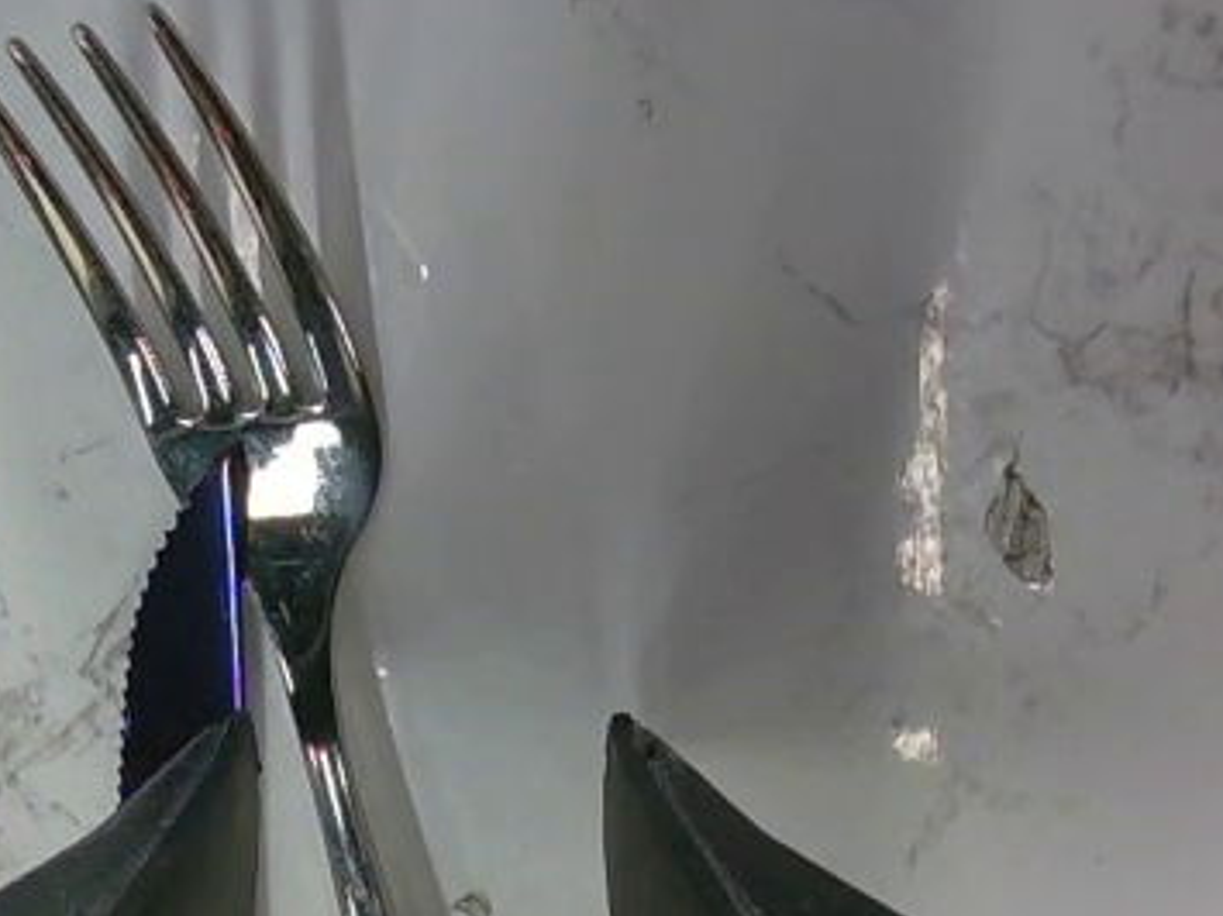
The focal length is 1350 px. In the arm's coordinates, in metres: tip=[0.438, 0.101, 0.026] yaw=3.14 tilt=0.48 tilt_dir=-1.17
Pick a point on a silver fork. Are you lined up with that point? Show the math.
Silver fork: at (294, 414)
Where the gripper would land: (448, 705)
Offset right in the image ≈ -0.016 m
Offset up in the image ≈ 0.036 m
Image right, in the arm's axes = (cos(yaw), sin(yaw)) = (cos(3.14), sin(3.14)) = (-1.000, 0.002)
Image up, in the arm's axes = (-sin(yaw), cos(yaw)) = (-0.002, -1.000)
Move = offset right × image right + offset up × image up = -0.016 × (-1.000, 0.002) + 0.036 × (-0.002, -1.000) = (0.016, -0.036) m
New position = tip + move = (0.438, 0.101) + (0.016, -0.036) = (0.454, 0.065) m
Distance to move = √(0.016² + (-0.036)²) = 0.039 m
Lined up (within 0.02 m)? 0.039 ≥ 0.02, so no
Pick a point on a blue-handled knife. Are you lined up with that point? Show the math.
Blue-handled knife: at (187, 645)
Where the gripper would land: (448, 705)
Offset right in the image ≈ -0.030 m
Offset up in the image ≈ 0.007 m
Image right, in the arm's axes = (cos(yaw), sin(yaw)) = (cos(3.14), sin(3.14)) = (-1.000, 0.002)
Image up, in the arm's axes = (-sin(yaw), cos(yaw)) = (-0.002, -1.000)
Move = offset right × image right + offset up × image up = -0.030 × (-1.000, 0.002) + 0.007 × (-0.002, -1.000) = (0.030, -0.007) m
New position = tip + move = (0.438, 0.101) + (0.030, -0.007) = (0.468, 0.094) m
Distance to move = √(0.030² + (-0.007)²) = 0.031 m
Lined up (within 0.02 m)? 0.031 ≥ 0.02, so no
